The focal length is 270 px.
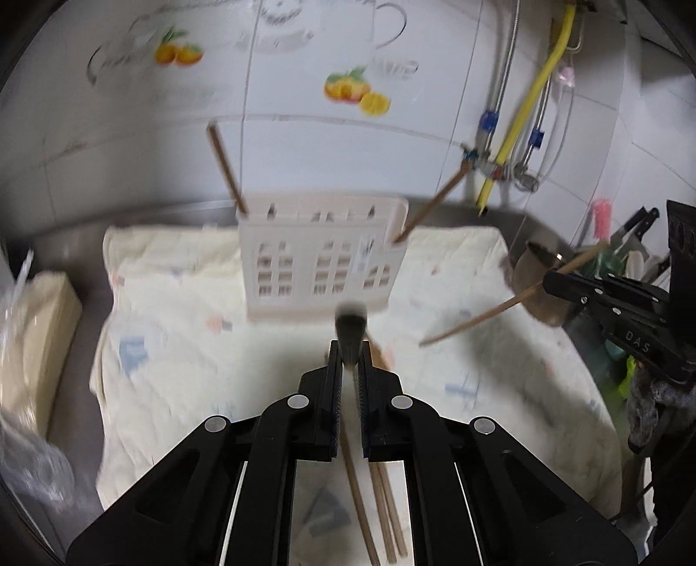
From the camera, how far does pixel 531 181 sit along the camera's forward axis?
41.6cm

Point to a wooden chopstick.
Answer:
(350,330)

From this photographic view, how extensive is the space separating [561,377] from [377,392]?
417 mm

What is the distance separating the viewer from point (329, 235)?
0.841ft

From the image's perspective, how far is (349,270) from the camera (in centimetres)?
29.7

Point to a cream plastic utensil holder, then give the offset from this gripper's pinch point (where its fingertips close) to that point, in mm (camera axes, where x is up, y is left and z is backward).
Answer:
(319,265), offset (51, 32, -149)

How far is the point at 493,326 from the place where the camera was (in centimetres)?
38.1

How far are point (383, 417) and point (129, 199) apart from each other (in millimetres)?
401

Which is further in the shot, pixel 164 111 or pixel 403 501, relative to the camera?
pixel 164 111

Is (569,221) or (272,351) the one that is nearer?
(272,351)

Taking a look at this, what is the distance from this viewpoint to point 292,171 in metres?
0.345

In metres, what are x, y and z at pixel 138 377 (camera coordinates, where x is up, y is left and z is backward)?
(-0.104, 0.231, -0.209)

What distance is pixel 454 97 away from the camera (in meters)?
0.338

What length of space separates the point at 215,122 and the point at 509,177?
1.782 feet

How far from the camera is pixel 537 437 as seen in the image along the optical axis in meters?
0.229

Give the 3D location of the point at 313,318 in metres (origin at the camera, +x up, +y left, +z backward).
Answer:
(-0.047, 0.046, -0.329)

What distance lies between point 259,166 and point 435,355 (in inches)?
13.35

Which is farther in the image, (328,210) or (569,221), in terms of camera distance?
(569,221)

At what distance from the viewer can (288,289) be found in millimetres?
291
